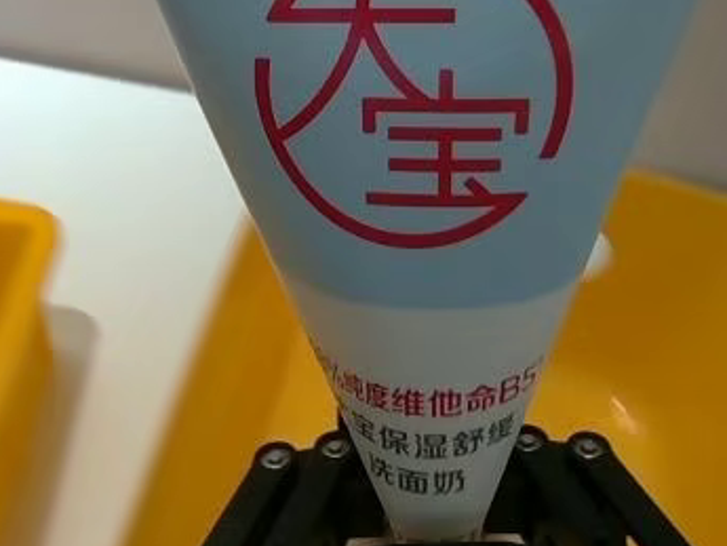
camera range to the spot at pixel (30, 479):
32.6 cm
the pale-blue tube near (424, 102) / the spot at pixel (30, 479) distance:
29.3 cm
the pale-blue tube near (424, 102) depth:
8.5 cm
